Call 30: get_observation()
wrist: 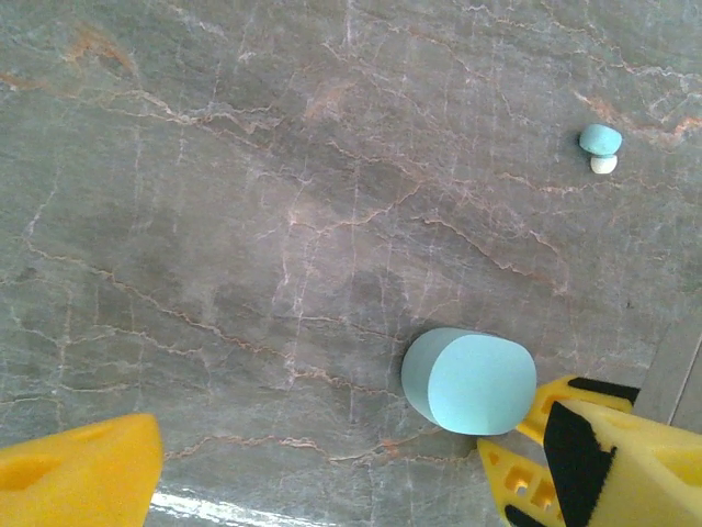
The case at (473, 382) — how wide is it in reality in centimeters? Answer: 4.0 centimeters.
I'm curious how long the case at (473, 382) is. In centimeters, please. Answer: 5.9 centimeters.
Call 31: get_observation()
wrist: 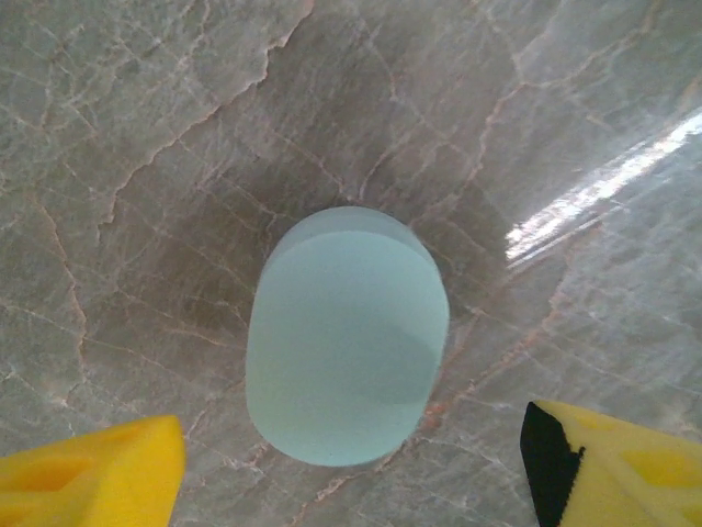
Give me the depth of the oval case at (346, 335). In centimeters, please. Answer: 8.6 centimeters.
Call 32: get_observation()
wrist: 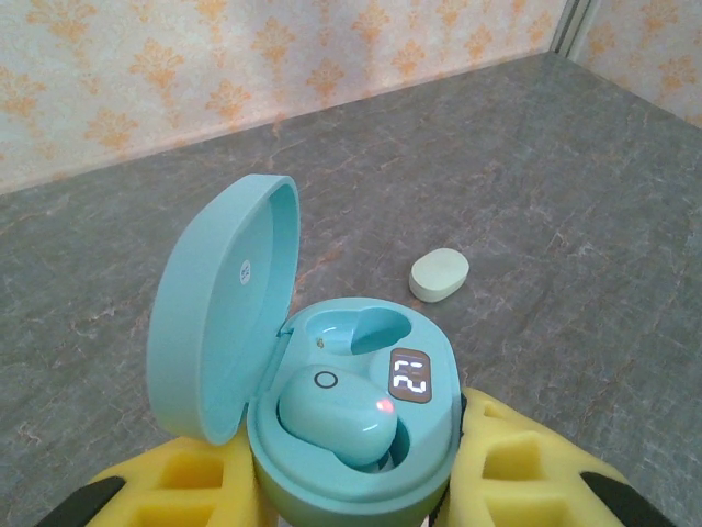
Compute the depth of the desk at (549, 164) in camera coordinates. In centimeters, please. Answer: 55.1 centimeters.
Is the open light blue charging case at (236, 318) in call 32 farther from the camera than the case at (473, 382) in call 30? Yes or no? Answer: No.
